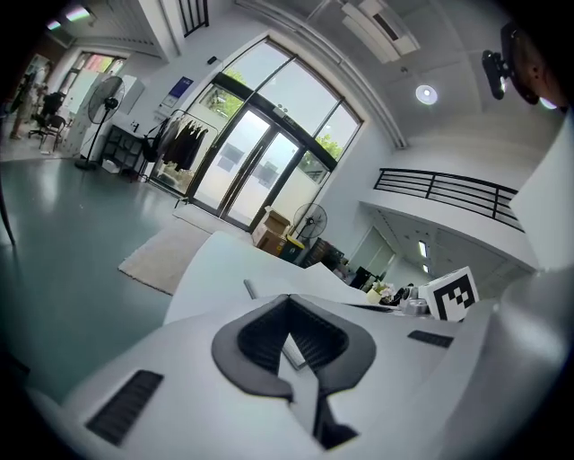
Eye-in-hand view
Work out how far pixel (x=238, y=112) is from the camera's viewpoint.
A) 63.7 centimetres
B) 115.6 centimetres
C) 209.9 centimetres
C) 209.9 centimetres
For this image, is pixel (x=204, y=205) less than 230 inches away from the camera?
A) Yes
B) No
A) Yes
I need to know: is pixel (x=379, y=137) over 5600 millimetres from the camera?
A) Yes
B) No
B) No
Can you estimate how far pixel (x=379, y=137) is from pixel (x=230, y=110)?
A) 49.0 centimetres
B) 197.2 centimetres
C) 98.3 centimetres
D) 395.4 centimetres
D) 395.4 centimetres
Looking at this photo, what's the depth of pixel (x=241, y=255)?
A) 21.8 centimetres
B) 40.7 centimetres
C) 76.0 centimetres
B) 40.7 centimetres
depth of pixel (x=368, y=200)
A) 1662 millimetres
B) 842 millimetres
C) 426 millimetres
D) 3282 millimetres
D) 3282 millimetres
